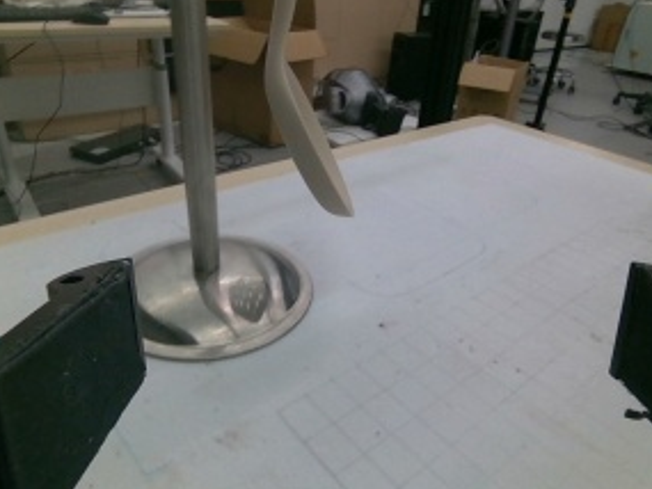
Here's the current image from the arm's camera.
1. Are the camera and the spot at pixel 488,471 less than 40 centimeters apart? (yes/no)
Yes.
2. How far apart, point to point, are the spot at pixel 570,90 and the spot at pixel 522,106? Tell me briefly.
Somewhere around 83.2 centimeters.
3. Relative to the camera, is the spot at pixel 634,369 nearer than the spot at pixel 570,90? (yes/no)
Yes.
